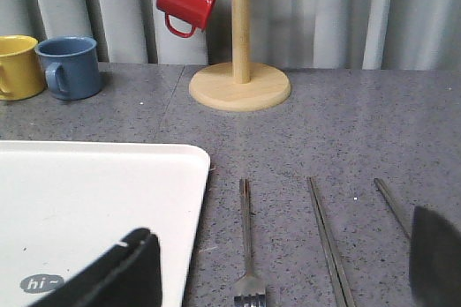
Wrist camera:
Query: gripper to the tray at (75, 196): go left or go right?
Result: Left.
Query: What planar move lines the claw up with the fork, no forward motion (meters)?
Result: Left: 0.027 meters; down: 0.163 meters.
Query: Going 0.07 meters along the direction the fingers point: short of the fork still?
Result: Yep.
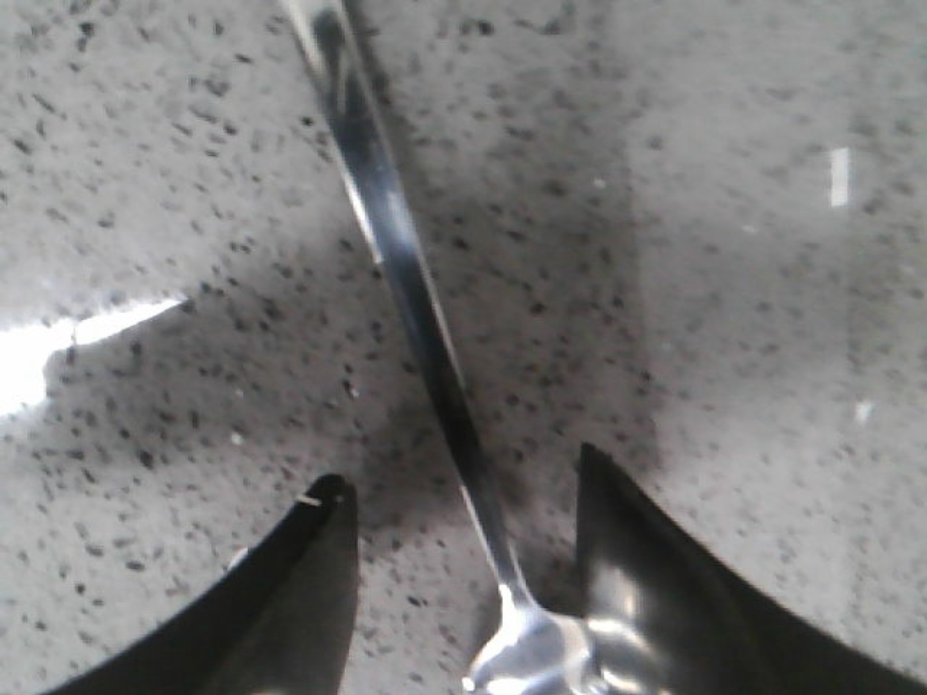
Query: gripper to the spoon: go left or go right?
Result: Right.
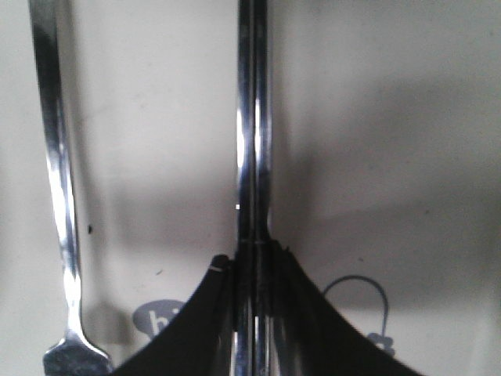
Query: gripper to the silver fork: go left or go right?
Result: Left.
